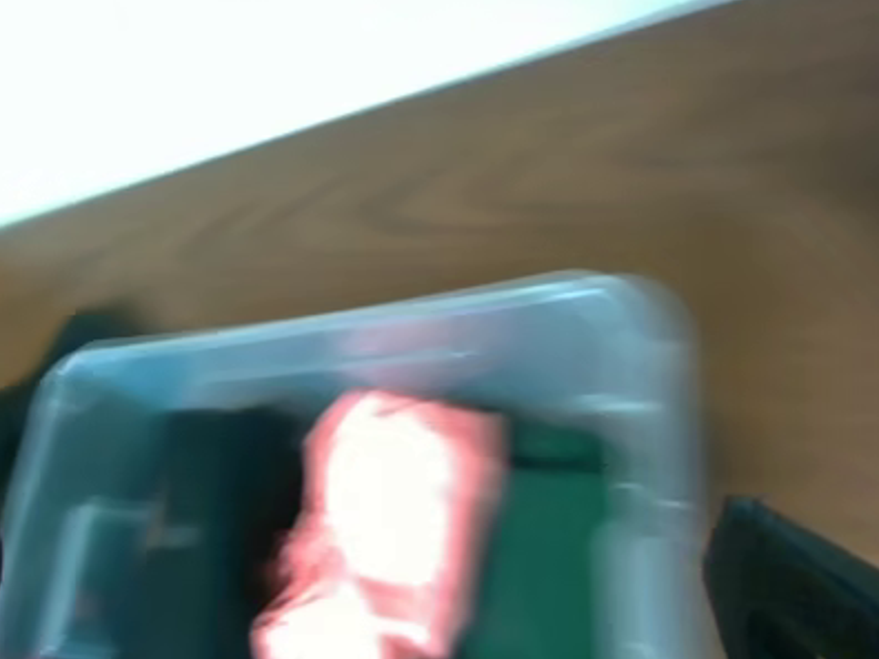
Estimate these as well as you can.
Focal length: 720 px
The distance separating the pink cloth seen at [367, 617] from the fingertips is 11.0 inches.
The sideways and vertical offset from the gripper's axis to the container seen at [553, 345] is 3.4 inches to the right and 3.4 inches down.
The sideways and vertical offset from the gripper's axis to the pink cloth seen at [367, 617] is 0.2 inches to the right and 8.6 inches down.
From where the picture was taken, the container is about 12.6 inches away.
